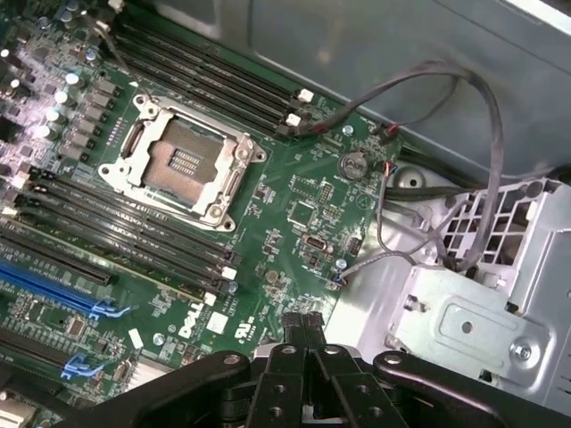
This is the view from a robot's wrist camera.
Please give distance of the surface at x=178, y=25 from the green motherboard at pixel x=293, y=205.
=> About 15.9 cm apart.
Find the distance between the green motherboard at pixel x=293, y=205 and the camera.
=> The green motherboard at pixel x=293, y=205 sits about 26.1 cm away.
The surface at x=274, y=122 or the surface at x=415, y=47: which one is farther away from the camera?
=> The more distant is the surface at x=274, y=122.
I need to know: is the surface at x=419, y=382 over 4.2 cm from the camera? (Y/N)
=> Y
I'd like the distance from the camera to the surface at x=226, y=111.
=> Depth: 25.4 cm.
